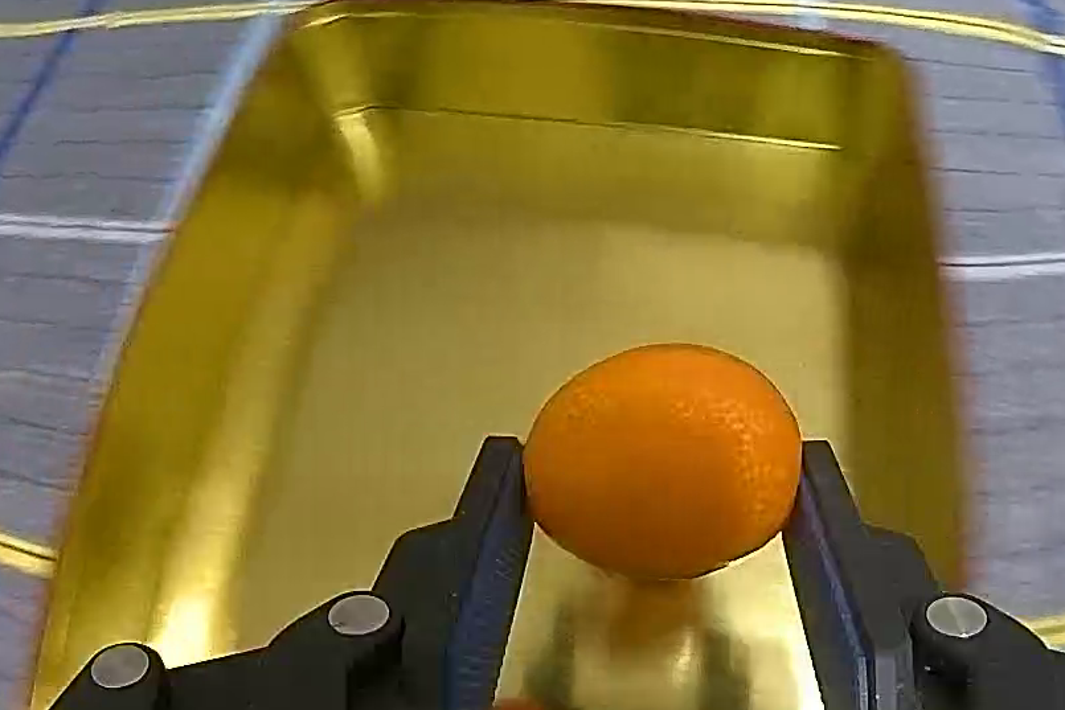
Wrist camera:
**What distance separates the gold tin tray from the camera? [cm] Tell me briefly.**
The gold tin tray sits about 23.3 cm away.

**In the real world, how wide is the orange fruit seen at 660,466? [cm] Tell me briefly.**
Looks like 3.7 cm.

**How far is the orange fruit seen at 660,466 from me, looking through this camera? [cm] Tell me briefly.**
The camera is 10.2 cm from the orange fruit seen at 660,466.

